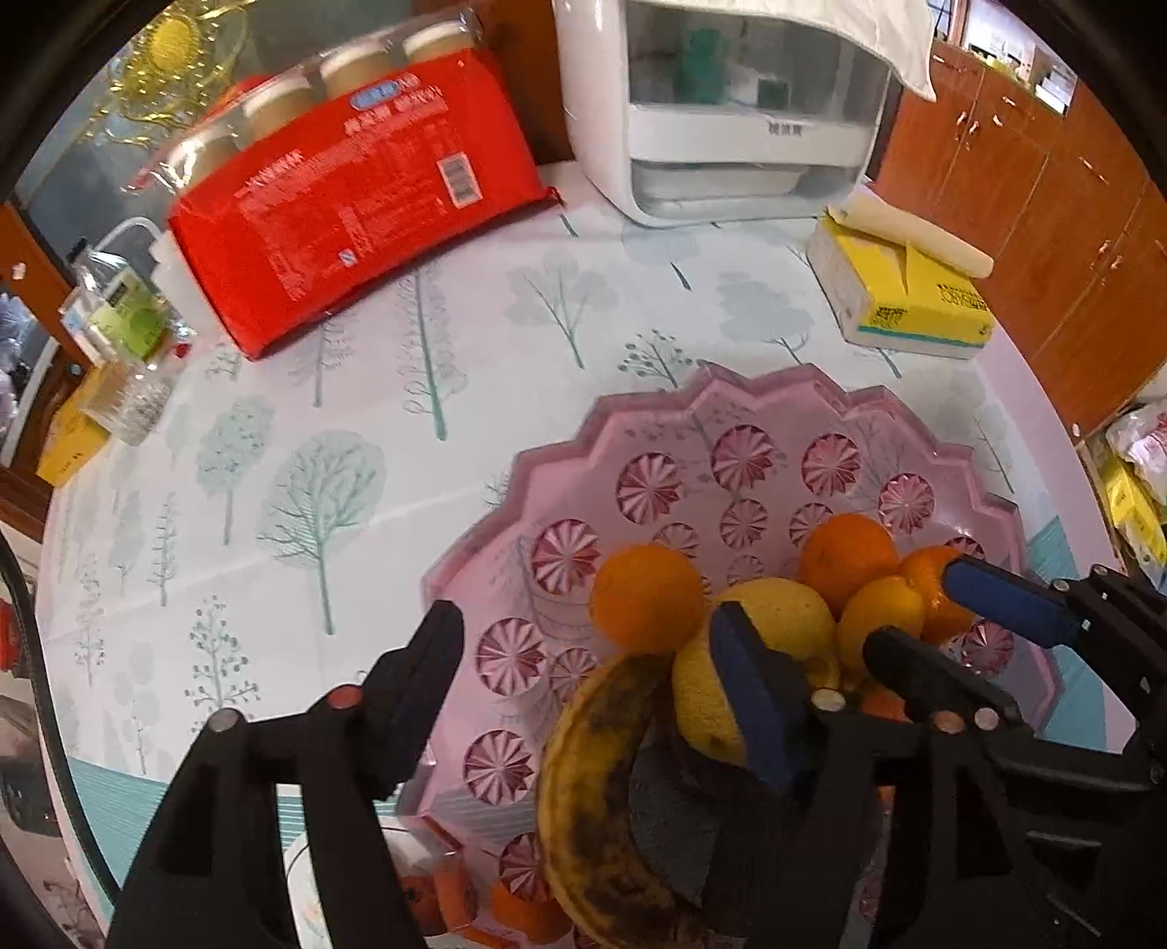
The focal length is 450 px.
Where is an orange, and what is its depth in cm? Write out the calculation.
Pixel: (646, 597)
Endpoints: (589, 600), (706, 597)
Apparent span = sqrt((706 - 589)**2 + (600 - 597)**2) = 117 px
Physical span ~ 4.2 cm
Depth = focal length * physical span / apparent span = 450 * 4.2 / 117 = 16.2 cm
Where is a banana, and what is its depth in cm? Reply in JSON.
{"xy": [591, 789], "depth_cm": 12.2}
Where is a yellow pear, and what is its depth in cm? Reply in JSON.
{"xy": [774, 621], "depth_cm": 13.5}
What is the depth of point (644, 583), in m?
0.149
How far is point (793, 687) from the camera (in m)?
0.077
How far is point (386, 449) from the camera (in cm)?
24.6
